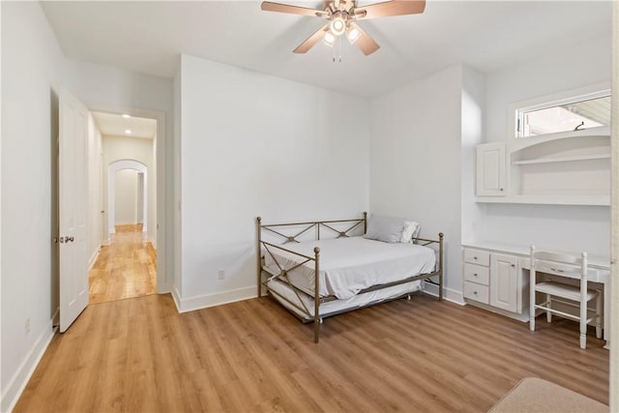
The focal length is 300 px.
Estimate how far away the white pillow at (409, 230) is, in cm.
416.0
